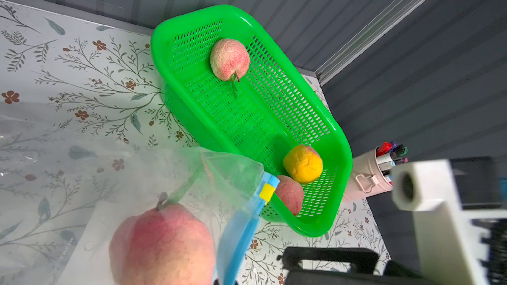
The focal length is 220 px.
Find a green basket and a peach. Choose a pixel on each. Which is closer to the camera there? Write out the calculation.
Green basket: at (276, 116), depth ≈ 48.9 cm
Peach: at (229, 53), depth ≈ 39.4 cm
Depths: 39.4 < 48.9
Answer: peach
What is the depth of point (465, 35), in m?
0.472
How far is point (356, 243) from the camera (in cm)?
50.9
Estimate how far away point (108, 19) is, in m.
0.373
